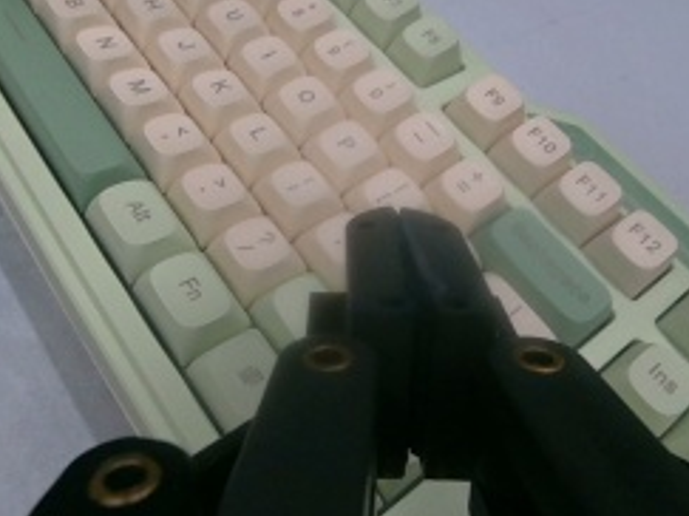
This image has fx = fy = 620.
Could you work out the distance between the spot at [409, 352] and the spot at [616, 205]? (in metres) 0.108 metres
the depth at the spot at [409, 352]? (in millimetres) 80 millimetres
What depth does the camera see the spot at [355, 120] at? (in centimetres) 17.2 centimetres
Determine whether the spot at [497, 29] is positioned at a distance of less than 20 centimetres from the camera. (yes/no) No
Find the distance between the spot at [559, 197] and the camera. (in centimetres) 16.3 centimetres
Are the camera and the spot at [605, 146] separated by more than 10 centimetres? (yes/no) Yes
